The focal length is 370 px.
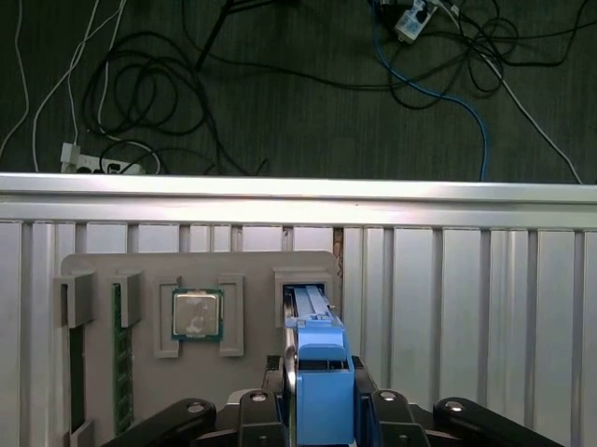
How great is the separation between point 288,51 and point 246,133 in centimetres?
28.6

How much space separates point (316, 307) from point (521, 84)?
1.31m

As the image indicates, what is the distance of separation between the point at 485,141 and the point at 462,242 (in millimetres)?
1023

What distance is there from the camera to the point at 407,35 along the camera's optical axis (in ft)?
3.71

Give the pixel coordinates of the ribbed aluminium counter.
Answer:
(466, 308)

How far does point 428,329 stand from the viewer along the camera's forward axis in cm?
29.5

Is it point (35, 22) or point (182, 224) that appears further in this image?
point (35, 22)

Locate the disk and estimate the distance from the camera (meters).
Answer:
(324,392), 0.127 meters

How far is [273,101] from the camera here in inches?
44.52

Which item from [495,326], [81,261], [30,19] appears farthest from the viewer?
[30,19]

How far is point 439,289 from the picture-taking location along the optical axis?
296 mm

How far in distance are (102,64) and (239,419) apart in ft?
4.25

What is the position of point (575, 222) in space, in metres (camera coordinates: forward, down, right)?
(0.298, -0.005, 0.226)

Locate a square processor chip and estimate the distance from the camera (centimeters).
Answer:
[197,314], 26.6 centimeters

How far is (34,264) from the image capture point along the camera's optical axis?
0.920 feet

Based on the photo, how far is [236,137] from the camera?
112.6 centimetres

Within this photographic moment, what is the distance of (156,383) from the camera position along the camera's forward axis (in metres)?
0.28

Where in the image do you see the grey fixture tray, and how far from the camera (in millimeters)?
(104, 265), 275 millimeters

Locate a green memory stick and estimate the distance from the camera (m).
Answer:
[117, 354], 0.252 m

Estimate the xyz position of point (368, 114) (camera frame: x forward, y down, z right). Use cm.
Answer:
(114.6, -35.7, 21.9)

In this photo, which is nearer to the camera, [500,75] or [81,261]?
[81,261]

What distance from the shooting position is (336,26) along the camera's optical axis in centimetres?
113.8
